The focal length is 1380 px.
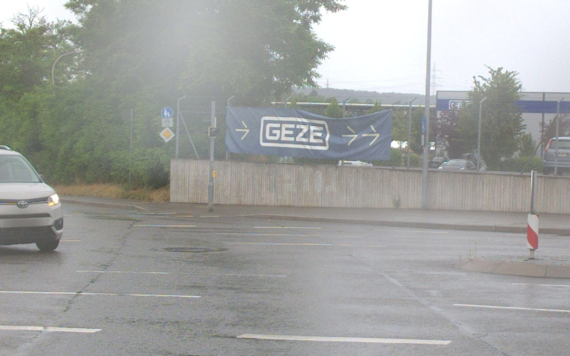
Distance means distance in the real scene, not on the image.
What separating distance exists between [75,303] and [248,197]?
30.4 metres

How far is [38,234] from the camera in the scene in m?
22.8

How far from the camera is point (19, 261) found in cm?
2076

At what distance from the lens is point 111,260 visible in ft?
68.6

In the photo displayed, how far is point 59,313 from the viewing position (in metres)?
13.8

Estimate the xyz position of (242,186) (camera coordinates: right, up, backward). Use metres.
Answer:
(-1.38, -0.27, -45.17)

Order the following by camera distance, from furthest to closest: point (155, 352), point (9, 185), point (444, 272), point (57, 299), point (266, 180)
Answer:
point (266, 180) > point (9, 185) > point (444, 272) > point (57, 299) > point (155, 352)

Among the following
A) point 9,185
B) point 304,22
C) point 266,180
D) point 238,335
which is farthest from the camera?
point 304,22

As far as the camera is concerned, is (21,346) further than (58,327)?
No

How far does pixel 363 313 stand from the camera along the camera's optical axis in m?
13.4

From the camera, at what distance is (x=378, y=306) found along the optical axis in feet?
48.8

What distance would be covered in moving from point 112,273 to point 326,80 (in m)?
31.4

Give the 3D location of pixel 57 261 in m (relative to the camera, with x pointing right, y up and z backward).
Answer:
(-3.44, -1.24, -20.91)

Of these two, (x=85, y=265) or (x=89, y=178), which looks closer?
(x=85, y=265)

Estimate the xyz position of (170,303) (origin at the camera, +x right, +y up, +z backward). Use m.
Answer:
(-1.21, -1.32, -14.66)

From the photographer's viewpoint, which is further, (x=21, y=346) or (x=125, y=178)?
(x=125, y=178)

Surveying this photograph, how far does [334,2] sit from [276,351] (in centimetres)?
4039

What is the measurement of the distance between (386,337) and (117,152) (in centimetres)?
5144

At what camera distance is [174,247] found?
24137 mm

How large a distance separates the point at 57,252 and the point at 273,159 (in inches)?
1059

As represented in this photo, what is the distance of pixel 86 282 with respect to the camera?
17220mm

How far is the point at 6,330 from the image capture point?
12300 millimetres

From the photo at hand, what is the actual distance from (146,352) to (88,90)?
62.4 meters
